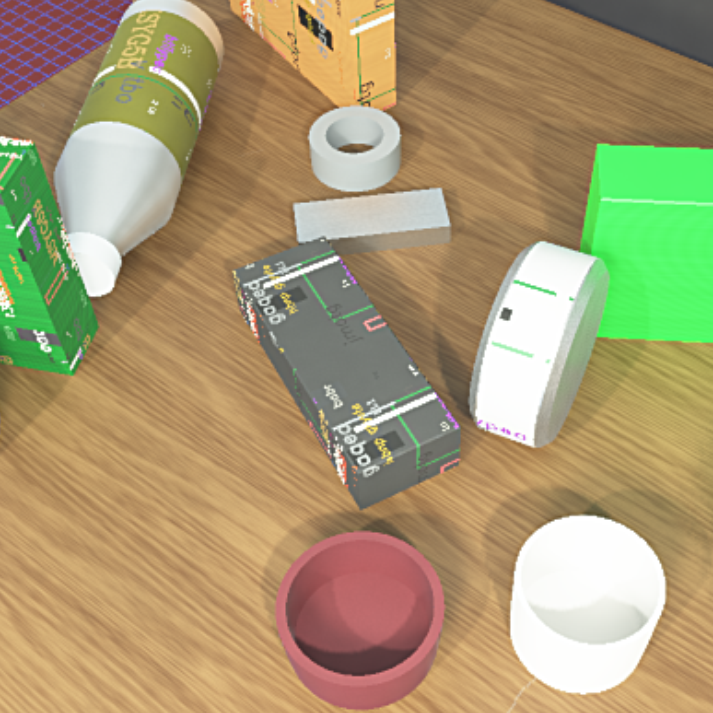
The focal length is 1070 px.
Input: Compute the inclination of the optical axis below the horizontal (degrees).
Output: 50°
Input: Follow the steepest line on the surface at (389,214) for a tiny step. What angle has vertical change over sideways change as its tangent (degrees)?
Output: 0°
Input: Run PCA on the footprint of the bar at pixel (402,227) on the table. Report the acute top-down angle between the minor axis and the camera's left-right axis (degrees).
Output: 86°
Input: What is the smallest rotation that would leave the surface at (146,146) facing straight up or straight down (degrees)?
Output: 40°
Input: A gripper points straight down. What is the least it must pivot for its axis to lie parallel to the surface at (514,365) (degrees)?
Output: 35°
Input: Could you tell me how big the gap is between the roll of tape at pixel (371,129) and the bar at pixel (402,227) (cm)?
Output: 2 centimeters
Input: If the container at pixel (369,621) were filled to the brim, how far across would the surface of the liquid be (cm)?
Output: 6 centimeters
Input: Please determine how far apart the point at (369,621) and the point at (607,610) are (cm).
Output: 9 centimeters
